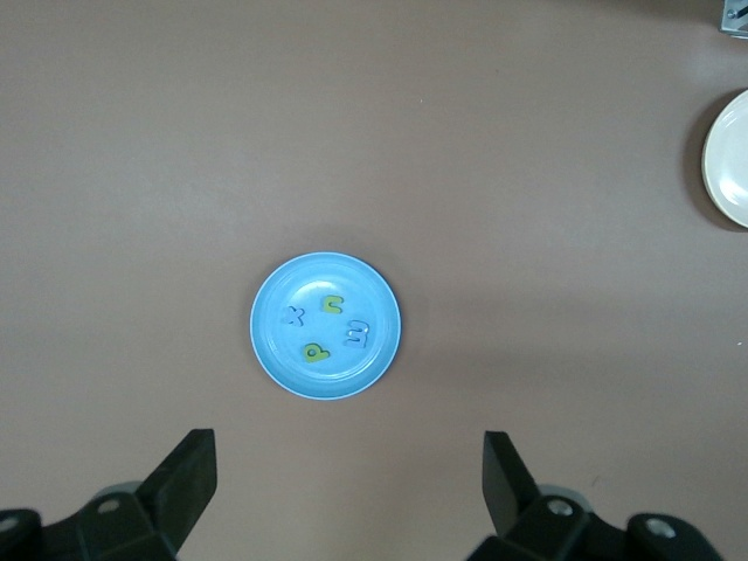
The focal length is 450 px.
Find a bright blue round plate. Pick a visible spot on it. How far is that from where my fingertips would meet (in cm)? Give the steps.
Where the fingertips would meet: pixel (349, 456), depth ≈ 16.4 cm
Bright blue round plate: pixel (325, 314), depth ≈ 62.2 cm
Forward = object depth − fingertip depth = 62.2 − 16.4 = 45.8 cm
Right of the fingertips ≈ -6.1 cm
Down from the fingertips ≈ -2.2 cm
Straight-line distance = √(forward² + right² + down²) = √(45.8² + (-6.1)² + (-2.2)²) = 46.3 cm
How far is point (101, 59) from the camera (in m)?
0.585
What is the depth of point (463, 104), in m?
0.611
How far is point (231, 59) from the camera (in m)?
0.593
